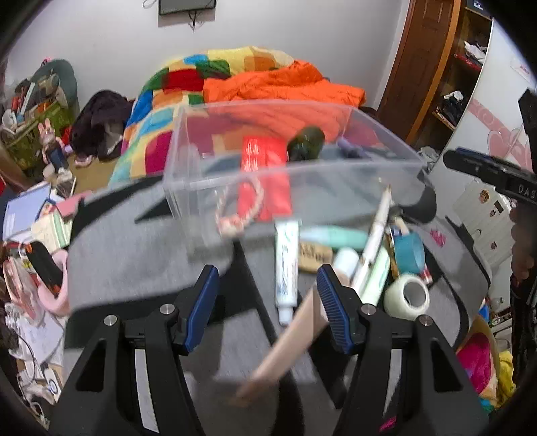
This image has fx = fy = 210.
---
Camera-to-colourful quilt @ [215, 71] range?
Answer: It's about 64.7 centimetres away.
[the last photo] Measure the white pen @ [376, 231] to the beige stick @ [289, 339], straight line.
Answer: Roughly 11.3 centimetres.
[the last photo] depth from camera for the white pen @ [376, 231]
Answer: 16.0 centimetres.
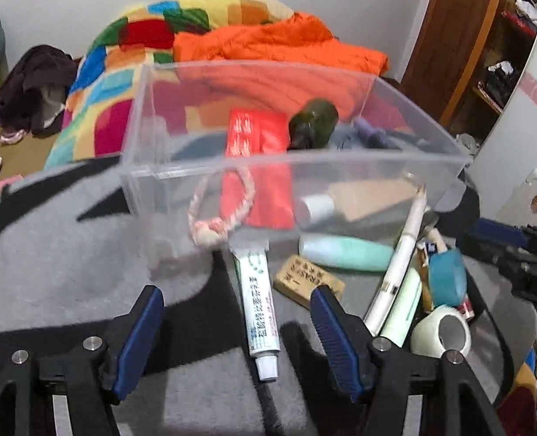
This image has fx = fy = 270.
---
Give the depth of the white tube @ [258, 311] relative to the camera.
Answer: About 13.7 centimetres from the camera.
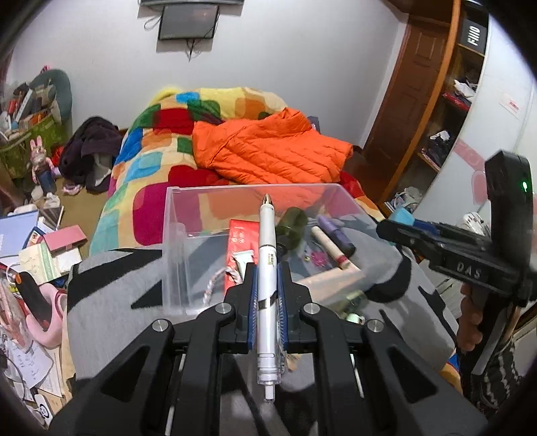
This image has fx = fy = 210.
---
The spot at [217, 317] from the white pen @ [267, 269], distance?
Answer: About 4.7 centimetres.
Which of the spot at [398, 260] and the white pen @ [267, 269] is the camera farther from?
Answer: I'd go with the spot at [398, 260].
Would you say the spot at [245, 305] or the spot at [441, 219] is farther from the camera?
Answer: The spot at [441, 219], it's more distant.
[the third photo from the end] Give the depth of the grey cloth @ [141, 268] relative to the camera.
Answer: Approximately 14.6 centimetres.
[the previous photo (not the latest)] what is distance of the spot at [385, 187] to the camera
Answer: The depth is 17.1 centimetres.
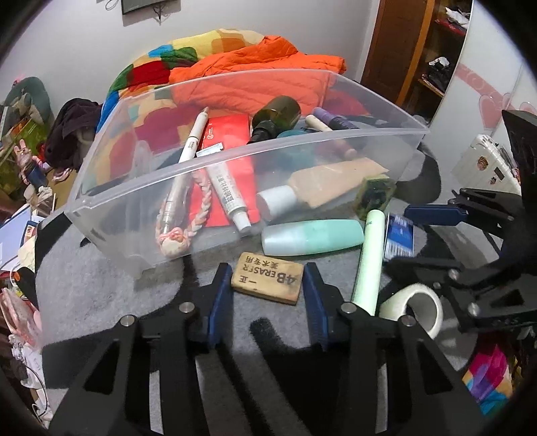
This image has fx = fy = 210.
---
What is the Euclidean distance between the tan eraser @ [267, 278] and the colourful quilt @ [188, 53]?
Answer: Somewhere around 83.9 centimetres.
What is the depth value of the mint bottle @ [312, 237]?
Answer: Roughly 13.1 centimetres.
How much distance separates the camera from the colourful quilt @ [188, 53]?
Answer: Estimated at 55.3 centimetres.
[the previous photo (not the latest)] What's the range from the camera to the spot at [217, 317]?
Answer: I'd say 7.2 centimetres.
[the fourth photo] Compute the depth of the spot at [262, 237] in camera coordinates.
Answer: 13.2 centimetres from the camera.
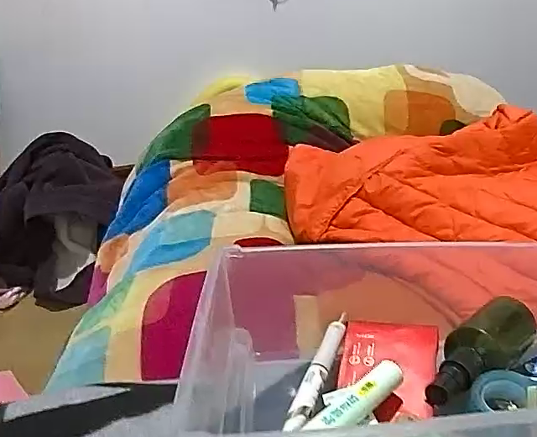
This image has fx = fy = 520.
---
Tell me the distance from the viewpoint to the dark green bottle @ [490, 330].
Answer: About 26.6 centimetres from the camera.
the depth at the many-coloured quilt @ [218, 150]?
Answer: Approximately 84.8 centimetres.
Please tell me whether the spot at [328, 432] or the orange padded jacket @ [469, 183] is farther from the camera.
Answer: The orange padded jacket @ [469, 183] is more distant.
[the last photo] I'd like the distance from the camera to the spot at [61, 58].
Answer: Roughly 165.6 centimetres from the viewpoint.
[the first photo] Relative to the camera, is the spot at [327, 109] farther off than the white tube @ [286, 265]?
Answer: yes
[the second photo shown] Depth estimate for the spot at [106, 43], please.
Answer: I'd estimate 52.4 centimetres.
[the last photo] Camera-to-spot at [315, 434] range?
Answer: Its depth is about 16.4 centimetres.
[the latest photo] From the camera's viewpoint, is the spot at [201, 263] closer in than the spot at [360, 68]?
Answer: yes
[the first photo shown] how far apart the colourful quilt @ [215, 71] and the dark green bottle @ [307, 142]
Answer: It comes to 68.5 centimetres.
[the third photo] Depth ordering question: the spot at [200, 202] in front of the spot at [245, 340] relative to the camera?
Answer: no
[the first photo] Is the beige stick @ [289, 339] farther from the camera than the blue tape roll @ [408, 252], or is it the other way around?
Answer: I think the blue tape roll.
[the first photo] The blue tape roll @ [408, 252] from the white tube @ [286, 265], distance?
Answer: About 10.8 centimetres.
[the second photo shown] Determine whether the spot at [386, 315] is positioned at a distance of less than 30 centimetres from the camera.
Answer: yes
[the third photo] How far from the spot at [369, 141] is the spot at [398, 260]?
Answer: Just about 236.9 centimetres.
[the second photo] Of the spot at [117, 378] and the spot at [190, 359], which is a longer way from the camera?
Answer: the spot at [190, 359]
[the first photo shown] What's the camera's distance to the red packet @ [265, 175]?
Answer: The red packet @ [265, 175] sits about 13.1 centimetres away.
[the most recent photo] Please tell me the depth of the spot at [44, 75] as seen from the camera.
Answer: The camera is 167.6 centimetres from the spot at [44, 75].
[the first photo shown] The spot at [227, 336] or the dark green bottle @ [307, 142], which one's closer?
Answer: The spot at [227, 336].
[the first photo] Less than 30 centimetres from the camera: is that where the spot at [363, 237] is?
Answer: yes
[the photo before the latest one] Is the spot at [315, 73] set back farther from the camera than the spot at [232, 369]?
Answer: yes
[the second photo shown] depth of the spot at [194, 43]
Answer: Its depth is about 52.6 centimetres.
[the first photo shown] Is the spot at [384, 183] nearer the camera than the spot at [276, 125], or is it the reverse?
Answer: I'd say the spot at [384, 183].
